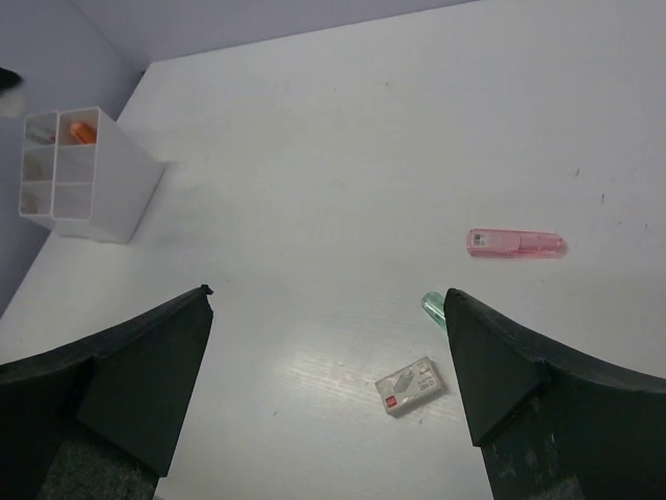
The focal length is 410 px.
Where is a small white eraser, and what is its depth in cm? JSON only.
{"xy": [411, 386], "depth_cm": 35.5}
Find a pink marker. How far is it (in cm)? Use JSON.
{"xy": [515, 243], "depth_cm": 37.8}
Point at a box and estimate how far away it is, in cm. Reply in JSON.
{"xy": [88, 172], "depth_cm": 61.5}
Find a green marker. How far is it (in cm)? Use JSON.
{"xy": [434, 304], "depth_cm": 38.6}
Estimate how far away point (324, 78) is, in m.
0.617
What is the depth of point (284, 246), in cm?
49.9
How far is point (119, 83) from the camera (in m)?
0.865
